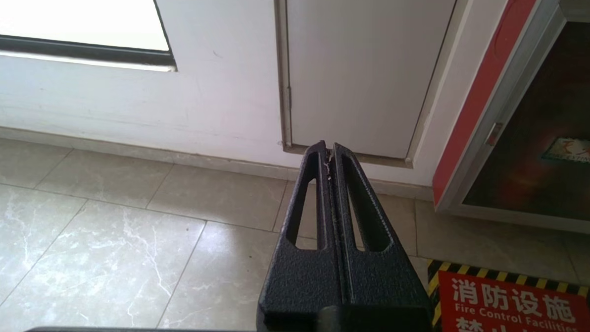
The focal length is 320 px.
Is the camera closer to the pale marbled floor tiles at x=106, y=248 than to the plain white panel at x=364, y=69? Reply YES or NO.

NO

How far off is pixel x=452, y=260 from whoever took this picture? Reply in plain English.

Somewhere near 1.24m.

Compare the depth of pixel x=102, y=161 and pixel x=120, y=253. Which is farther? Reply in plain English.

The more distant is pixel x=102, y=161.

